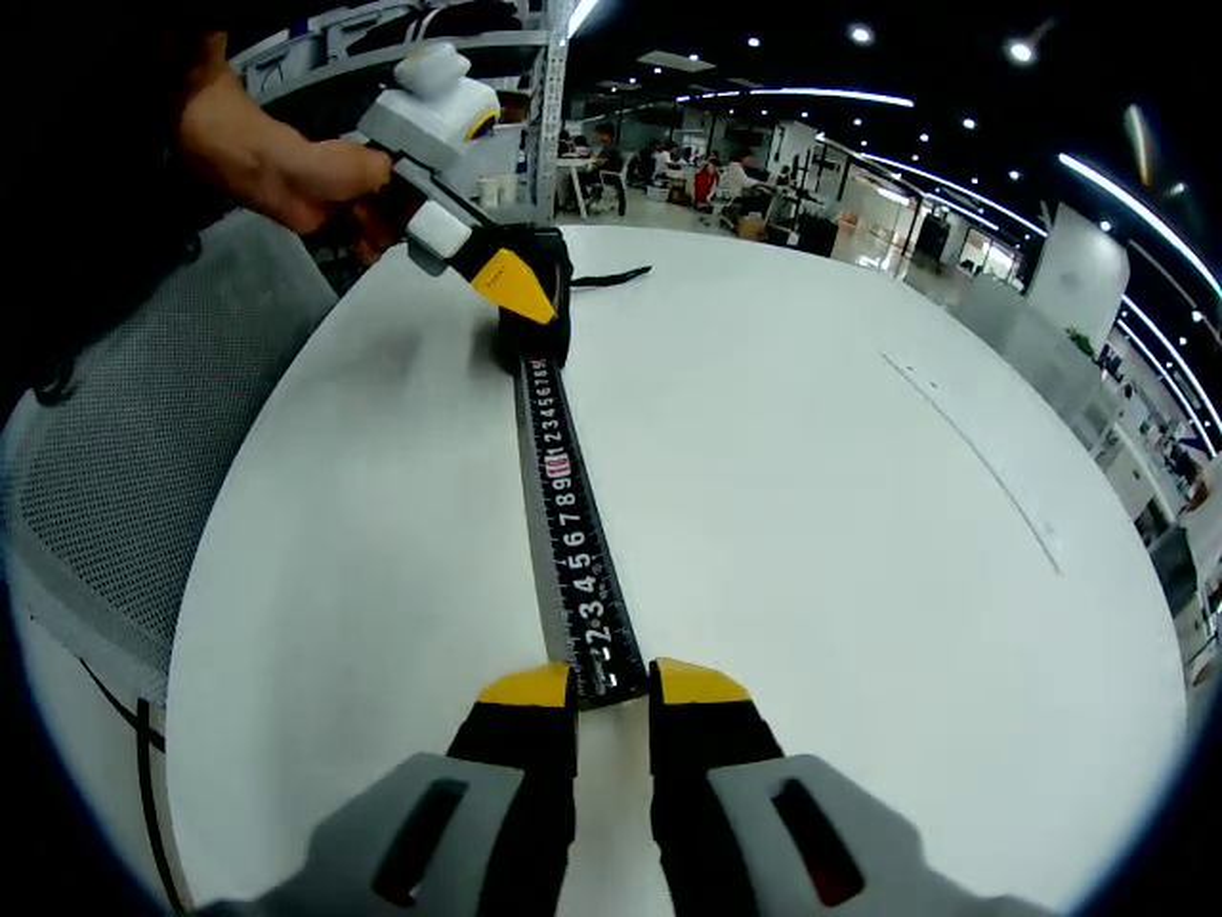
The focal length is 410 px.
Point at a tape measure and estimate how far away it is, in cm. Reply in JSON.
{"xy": [575, 558], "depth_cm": 14.4}
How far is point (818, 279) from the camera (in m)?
0.531
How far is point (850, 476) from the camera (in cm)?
21.6
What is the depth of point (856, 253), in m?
4.048
